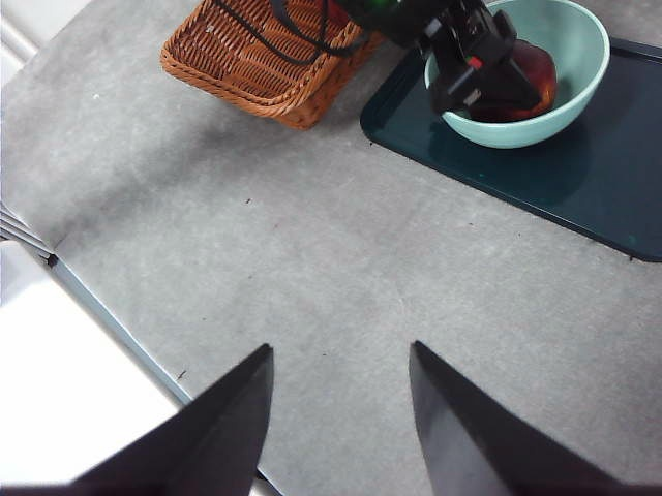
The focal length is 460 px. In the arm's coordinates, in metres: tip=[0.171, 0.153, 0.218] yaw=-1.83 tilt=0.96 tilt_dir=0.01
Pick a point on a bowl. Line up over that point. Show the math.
Bowl: at (560, 26)
Where the gripper would land: (453, 454)
Error right in the picture ≈ 0.118 m
Error up in the picture ≈ 0.274 m
Picture right, in the arm's axes = (cos(yaw), sin(yaw)) = (cos(-1.83), sin(-1.83)) = (-0.256, -0.967)
Picture up, in the arm's axes = (-sin(yaw), cos(yaw)) = (0.967, -0.256)
Move = error right × picture right + error up × picture up = 0.118 × (-0.256, -0.967) + 0.274 × (0.967, -0.256) = (0.235, -0.184) m
Goal = tip + move = (0.171, 0.153) + (0.235, -0.184) = (0.406, -0.031) m
Length of the move = √(0.235² + (-0.184)²) = 0.298 m
Lined up before moving (within 0.02 m)? 0.298 ≥ 0.02, so no
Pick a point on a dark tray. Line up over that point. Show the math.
Dark tray: at (592, 180)
Where the gripper would land: (453, 454)
Error right in the picture ≈ 0.117 m
Error up in the picture ≈ 0.171 m
Picture right, in the arm's axes = (cos(yaw), sin(yaw)) = (cos(-1.83), sin(-1.83)) = (-0.256, -0.967)
Picture up, in the arm's axes = (-sin(yaw), cos(yaw)) = (0.967, -0.256)
Move = error right × picture right + error up × picture up = 0.117 × (-0.256, -0.967) + 0.171 × (0.967, -0.256) = (0.135, -0.157) m
Goal = tip + move = (0.171, 0.153) + (0.135, -0.157) = (0.306, -0.004) m
Length of the move = √(0.135² + (-0.157)²) = 0.207 m
Lined up before moving (within 0.02 m)? 0.207 ≥ 0.02, so no
